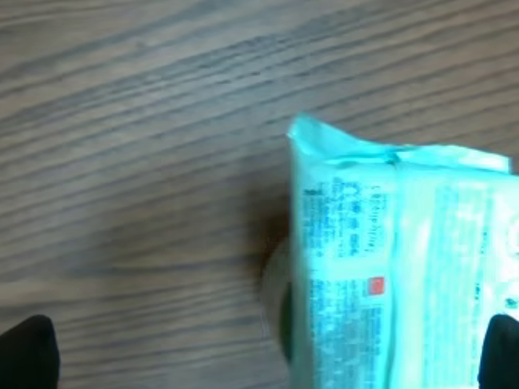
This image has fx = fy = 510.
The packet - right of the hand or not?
Yes
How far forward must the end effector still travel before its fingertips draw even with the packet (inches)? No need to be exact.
Looks like 2 inches.
